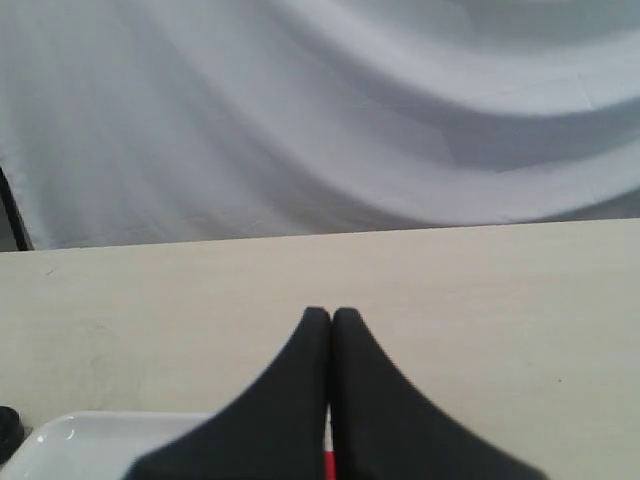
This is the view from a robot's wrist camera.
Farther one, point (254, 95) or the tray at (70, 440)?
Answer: Point (254, 95)
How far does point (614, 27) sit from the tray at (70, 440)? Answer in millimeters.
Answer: 1244 millimeters
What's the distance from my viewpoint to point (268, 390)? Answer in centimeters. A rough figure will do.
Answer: 8 centimeters
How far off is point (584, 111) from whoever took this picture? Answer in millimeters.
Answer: 1160 millimeters
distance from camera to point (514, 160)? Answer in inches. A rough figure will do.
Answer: 48 inches
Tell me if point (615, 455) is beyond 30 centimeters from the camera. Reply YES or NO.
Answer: YES
